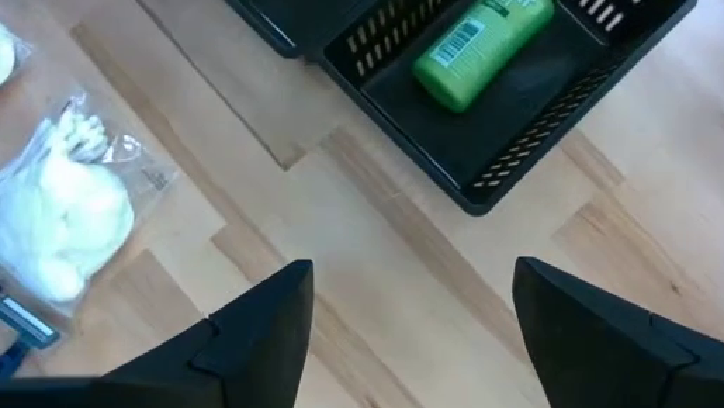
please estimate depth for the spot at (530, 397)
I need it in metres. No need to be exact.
0.26
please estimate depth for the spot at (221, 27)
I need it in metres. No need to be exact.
0.28
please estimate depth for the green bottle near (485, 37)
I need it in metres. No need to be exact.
0.24
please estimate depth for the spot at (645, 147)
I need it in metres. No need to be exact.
0.26
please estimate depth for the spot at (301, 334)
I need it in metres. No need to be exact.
0.09
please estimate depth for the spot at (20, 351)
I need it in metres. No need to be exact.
0.26
